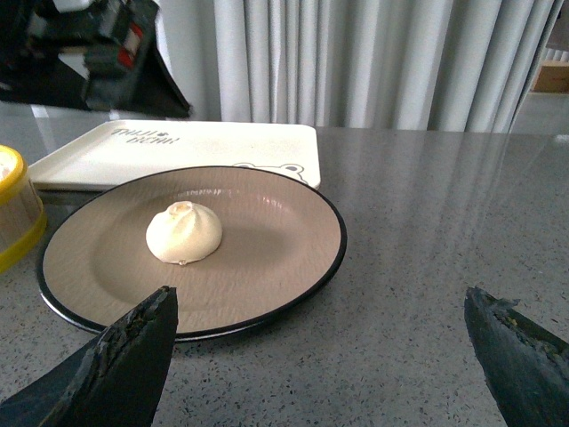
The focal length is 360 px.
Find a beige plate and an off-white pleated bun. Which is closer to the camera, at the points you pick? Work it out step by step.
Beige plate: pixel (266, 240), depth ≈ 30.5 cm
Off-white pleated bun: pixel (182, 233), depth ≈ 26.4 cm
Comparison: 26.4 < 30.5
Closer to the camera: off-white pleated bun
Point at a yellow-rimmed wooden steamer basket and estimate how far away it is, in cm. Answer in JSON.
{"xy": [13, 204], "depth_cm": 30.9}
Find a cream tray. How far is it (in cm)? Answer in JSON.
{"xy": [179, 148], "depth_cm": 57.3}
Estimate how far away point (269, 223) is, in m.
0.32
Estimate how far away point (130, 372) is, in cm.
7.5
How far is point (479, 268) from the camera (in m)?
0.32
